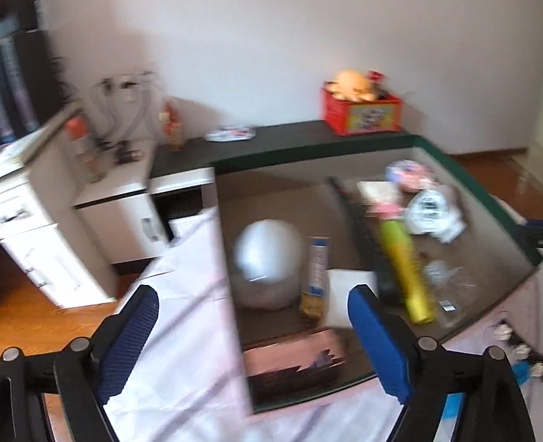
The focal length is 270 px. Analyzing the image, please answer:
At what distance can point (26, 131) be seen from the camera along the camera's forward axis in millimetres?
606

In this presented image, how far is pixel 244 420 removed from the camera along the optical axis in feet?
0.477

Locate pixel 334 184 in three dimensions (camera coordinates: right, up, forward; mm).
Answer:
(64, 36, 267)

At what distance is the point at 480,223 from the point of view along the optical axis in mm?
237

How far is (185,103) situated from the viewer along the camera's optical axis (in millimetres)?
1055

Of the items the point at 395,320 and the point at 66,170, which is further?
the point at 66,170

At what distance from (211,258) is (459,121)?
201.7 cm

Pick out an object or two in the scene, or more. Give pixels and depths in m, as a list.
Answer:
- dark tray (301, 153): 0.293 m
- white figurine (267, 263): 0.170 m

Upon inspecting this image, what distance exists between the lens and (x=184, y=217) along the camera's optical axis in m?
0.972

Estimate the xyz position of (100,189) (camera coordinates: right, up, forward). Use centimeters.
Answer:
(-62.6, 11.5, 84.9)

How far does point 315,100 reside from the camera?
1.202m

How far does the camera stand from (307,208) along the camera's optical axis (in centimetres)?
29.4

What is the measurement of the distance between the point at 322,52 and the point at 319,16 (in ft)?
0.581

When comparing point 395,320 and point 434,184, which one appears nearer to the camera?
point 395,320

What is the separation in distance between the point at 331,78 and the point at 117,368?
1338 millimetres

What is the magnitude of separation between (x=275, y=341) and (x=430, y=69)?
168.9cm

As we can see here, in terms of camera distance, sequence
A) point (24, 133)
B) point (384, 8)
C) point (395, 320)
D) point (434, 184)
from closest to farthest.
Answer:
point (395, 320) → point (434, 184) → point (24, 133) → point (384, 8)

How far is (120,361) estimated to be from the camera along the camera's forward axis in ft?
0.223
